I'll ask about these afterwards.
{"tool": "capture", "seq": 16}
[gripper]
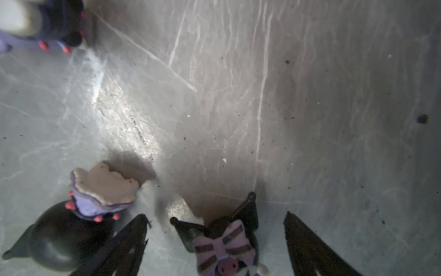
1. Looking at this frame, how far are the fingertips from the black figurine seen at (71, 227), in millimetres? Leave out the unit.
74
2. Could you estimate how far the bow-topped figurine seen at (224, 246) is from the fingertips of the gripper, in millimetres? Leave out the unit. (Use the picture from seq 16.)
16
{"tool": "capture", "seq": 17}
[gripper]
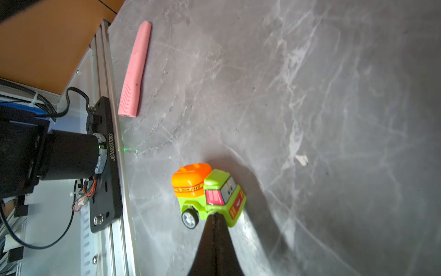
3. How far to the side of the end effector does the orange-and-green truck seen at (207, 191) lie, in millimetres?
left 4
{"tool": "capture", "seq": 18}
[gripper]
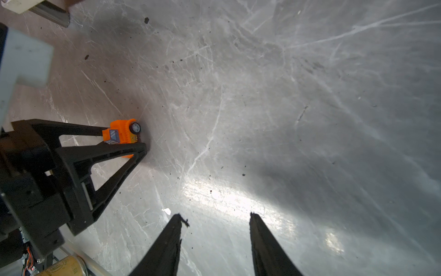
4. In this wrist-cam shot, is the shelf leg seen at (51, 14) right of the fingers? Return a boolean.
false
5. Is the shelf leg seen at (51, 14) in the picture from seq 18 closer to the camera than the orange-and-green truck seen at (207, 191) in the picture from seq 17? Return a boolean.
false
